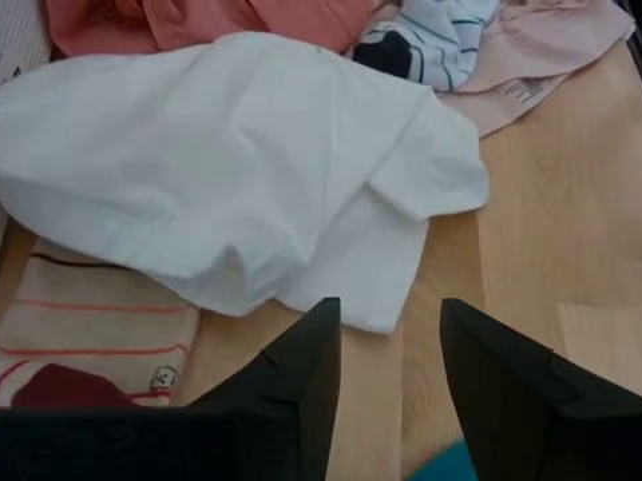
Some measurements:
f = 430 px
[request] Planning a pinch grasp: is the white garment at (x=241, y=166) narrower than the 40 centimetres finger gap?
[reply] yep
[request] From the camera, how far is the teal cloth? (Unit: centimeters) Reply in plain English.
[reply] Measured from the camera, the teal cloth is 17.8 centimetres away.
